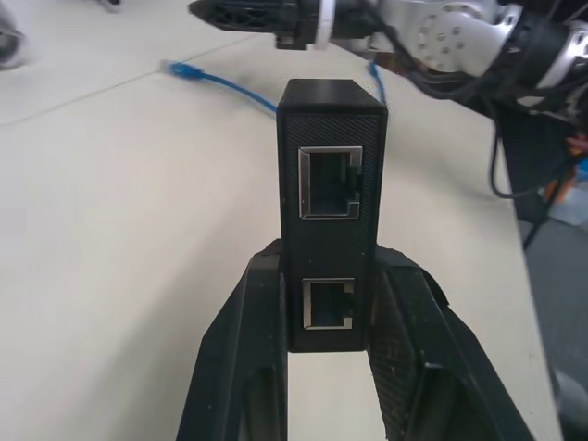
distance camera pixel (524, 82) Approximately 29 cm
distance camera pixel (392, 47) Approximately 31 cm
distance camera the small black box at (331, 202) Approximately 8 cm
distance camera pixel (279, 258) Approximately 9 cm
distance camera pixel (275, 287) Approximately 7 cm
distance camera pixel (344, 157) Approximately 7 cm
